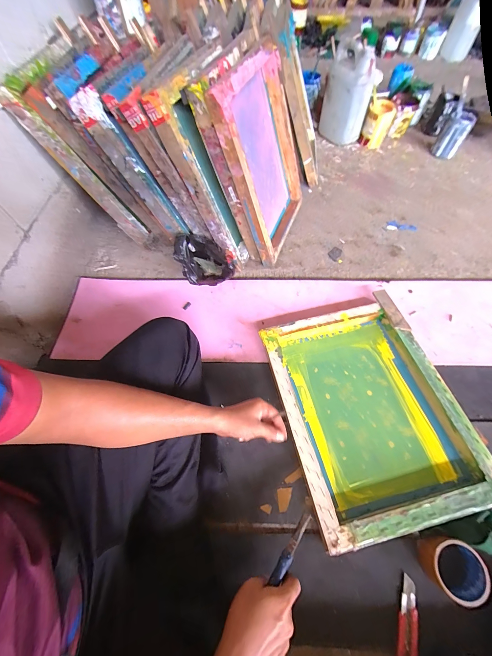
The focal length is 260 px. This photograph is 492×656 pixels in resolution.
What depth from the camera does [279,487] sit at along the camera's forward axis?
531 mm

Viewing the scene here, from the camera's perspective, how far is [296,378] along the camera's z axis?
0.646 m

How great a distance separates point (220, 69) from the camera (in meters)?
0.523

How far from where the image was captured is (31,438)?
12.77 inches

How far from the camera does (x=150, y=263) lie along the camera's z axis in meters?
0.843

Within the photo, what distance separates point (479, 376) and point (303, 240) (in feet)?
2.011

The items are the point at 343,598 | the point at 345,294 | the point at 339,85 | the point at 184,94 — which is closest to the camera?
the point at 343,598

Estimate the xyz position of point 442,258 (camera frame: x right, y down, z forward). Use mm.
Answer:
(634, -223, 827)

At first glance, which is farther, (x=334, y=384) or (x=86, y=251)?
(x=86, y=251)

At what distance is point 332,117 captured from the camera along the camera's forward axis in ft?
3.501

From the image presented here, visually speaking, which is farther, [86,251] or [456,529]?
[86,251]

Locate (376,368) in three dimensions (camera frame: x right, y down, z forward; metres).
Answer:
(0.327, 0.103, 0.644)

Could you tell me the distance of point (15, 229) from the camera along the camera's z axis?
0.580 meters

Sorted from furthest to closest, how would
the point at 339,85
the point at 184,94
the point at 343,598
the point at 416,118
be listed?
the point at 416,118
the point at 339,85
the point at 184,94
the point at 343,598

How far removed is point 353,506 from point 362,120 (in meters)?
1.349

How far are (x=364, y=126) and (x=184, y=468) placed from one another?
138.0 cm

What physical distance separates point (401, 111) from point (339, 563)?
1.533 meters

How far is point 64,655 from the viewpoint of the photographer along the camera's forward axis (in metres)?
0.274

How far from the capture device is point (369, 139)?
3.567 ft

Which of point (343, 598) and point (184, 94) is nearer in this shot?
point (343, 598)

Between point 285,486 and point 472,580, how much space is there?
12.67 inches

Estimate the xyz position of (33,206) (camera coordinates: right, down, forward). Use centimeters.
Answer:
(-50.8, -29.0, 61.4)
